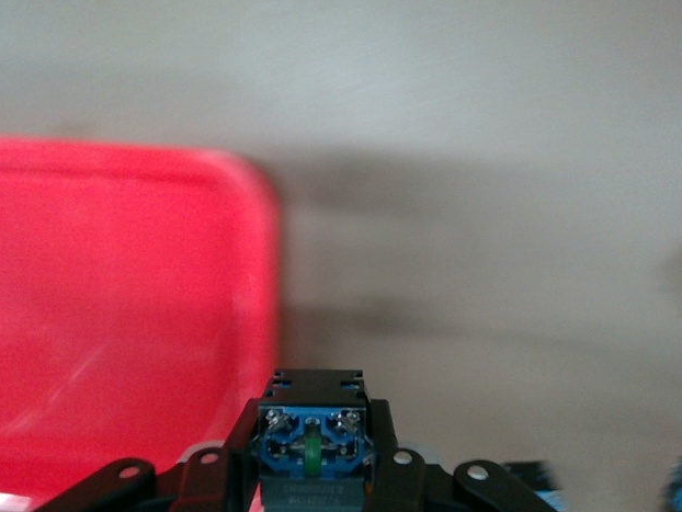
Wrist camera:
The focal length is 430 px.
Question: Give the depth of the small dark-bodied push-button switch near x=314, y=441 relative to the camera. Use mm. A rough figure will do.
Answer: ~130 mm

Question: I'd like the distance from the camera to the spot at pixel x=385, y=419. Use mm. A rough figure will do.
Answer: ~142 mm

Question: Of the spot at pixel x=314, y=11 and the spot at pixel x=359, y=283, which sits deeper in the scene?
Answer: the spot at pixel x=359, y=283

Question: Given the spot at pixel x=373, y=409 and the spot at pixel x=52, y=115, return the one closer to the camera.
Answer: the spot at pixel x=373, y=409

Question: What's the 3D distance the small dark-bodied push-button switch near x=314, y=441 to the spot at pixel x=89, y=486 (mm)? A rough figure will do.
Answer: ~60 mm

Question: Of the spot at pixel x=89, y=486 and the spot at pixel x=468, y=26, which one is farther from the camera?
Answer: the spot at pixel x=468, y=26

